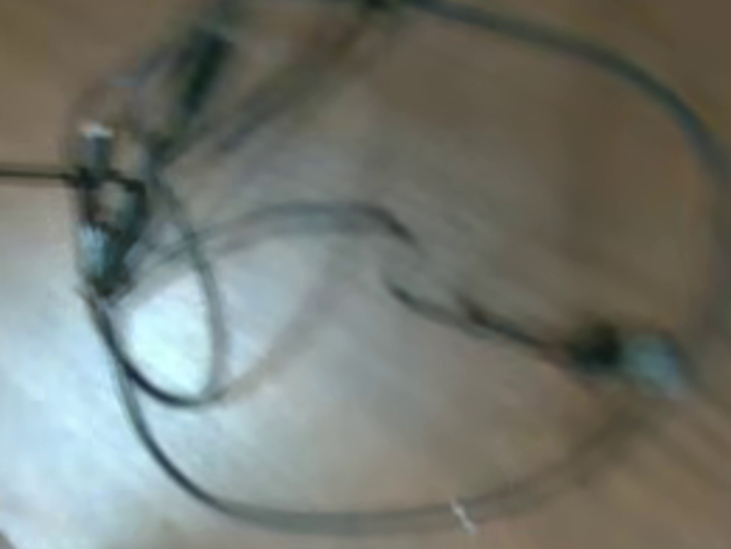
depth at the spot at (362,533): 0.375 m
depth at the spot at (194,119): 0.400 m
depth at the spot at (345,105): 0.352 m
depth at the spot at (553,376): 0.316 m
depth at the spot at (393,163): 0.343 m
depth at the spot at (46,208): 0.472 m
